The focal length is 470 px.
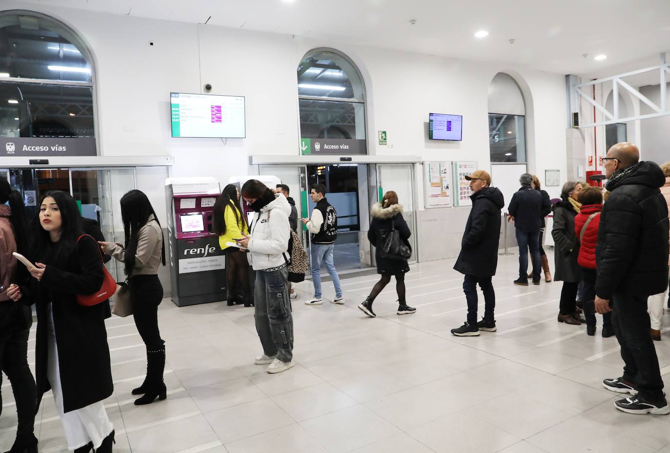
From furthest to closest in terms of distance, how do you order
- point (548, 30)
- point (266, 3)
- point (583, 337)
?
point (548, 30) > point (266, 3) > point (583, 337)

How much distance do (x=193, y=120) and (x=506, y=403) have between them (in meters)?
5.52

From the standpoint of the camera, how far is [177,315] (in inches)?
217

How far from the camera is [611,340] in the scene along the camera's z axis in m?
3.96

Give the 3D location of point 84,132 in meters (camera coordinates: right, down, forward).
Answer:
(-3.41, -1.28, 6.39)

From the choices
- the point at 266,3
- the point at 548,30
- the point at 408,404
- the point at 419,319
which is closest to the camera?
the point at 408,404

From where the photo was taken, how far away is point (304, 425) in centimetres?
270

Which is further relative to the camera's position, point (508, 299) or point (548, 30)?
point (548, 30)

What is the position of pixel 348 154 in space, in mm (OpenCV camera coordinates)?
(237, -1281, 8312)

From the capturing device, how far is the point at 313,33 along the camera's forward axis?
7555mm

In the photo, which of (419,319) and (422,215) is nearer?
(419,319)

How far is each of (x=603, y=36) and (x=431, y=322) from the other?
275 inches

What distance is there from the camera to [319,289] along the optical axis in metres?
5.89

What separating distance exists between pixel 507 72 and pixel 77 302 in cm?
1020

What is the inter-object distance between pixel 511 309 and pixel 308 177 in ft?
13.0

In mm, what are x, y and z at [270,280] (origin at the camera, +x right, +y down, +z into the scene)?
(-476, 397, 3459)

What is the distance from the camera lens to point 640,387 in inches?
105

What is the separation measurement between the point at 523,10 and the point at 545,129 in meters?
4.32

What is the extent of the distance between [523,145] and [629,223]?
8.85 metres

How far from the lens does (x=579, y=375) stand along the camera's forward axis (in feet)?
10.6

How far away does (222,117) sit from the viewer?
6.84 metres

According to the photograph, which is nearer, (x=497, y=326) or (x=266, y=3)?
(x=497, y=326)

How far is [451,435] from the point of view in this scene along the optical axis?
2.52 m
